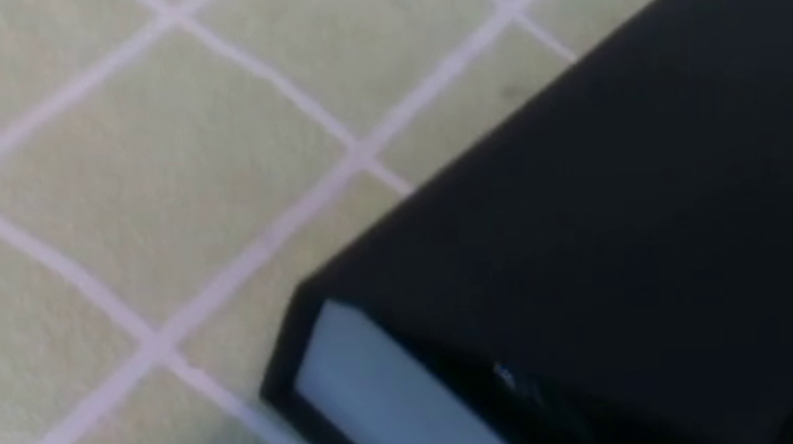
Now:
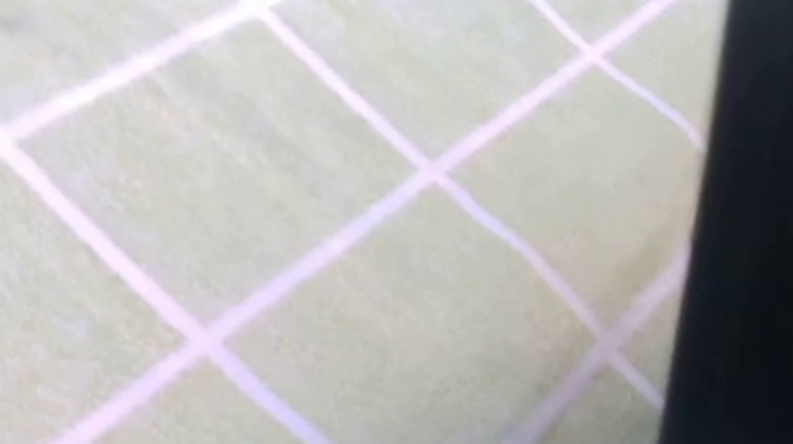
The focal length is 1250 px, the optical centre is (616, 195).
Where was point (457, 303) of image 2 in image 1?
[200, 128]
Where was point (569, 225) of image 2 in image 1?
[320, 48]
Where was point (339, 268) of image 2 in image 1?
[77, 108]
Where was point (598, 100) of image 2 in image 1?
out of view
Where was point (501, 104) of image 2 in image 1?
out of view
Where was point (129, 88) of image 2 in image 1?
out of view
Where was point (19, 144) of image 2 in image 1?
out of view
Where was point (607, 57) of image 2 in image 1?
out of view
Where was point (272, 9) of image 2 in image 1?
out of view
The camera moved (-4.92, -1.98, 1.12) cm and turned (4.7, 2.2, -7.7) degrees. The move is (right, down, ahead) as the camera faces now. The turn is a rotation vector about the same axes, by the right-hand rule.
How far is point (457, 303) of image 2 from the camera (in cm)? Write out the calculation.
Match in image 1: (200, 128)
Lens distortion: small
Corrected for the turn = (200, 128) rotated by (-4.7, -2.2, 7.7) degrees = (153, 171)
Disparity in x = 153 - 457 = -304 px
Pixels from centre = 153 - 616 = -463 px
Depth = (focal length × move right - pixels from centre × move ahead) / disparity = (1250 × (-4.92) - (-463) × 1.12) / (-304) = (-6150 - (-518.56)) / (-304) = -5631.44 / (-304) = 18.5 cm
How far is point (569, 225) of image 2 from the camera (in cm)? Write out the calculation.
Match in image 1: (320, 48)
Lens distortion: small
Corrected for the turn = (320, 48) rotated by (-4.7, -2.2, 7.7) degrees = (287, 108)
Disparity in x = 287 - 569 = -282 px
Pixels from centre = 287 - 616 = -329 px
Depth = (focal length × move right - pixels from centre × move ahead) / disparity = (1250 × (-4.92) - (-329) × 1.12) / (-282) = (-6150 - (-368.48)) / (-282) = -5781.52 / (-282) = 20.5 cm
